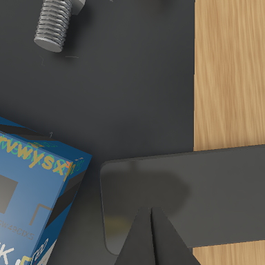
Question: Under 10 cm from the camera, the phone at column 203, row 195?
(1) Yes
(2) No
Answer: 2

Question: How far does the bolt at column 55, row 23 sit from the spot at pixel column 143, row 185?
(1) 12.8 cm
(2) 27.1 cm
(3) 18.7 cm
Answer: 1

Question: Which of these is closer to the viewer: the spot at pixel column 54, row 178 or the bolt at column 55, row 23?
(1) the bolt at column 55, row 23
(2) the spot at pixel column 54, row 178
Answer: 2

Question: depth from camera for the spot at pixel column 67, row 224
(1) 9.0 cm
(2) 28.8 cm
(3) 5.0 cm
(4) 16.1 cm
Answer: 4

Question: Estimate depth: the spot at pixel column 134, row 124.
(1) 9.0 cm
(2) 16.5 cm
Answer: 2

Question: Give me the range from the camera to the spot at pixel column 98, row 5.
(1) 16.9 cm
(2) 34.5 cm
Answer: 1

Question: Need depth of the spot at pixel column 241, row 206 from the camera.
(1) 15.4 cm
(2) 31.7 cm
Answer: 1

